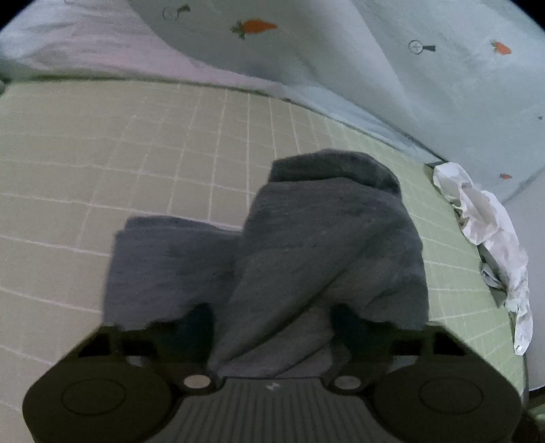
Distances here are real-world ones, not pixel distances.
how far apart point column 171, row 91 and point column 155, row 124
9.1 cm
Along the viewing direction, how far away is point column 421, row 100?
38.7 cm
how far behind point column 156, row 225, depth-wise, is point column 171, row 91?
10.3 cm
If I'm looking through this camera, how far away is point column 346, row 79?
36.9 cm
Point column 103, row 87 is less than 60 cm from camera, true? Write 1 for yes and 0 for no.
1
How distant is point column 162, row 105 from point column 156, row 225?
19.9 cm
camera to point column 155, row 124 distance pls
26.1 cm
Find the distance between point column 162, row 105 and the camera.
28.2 cm
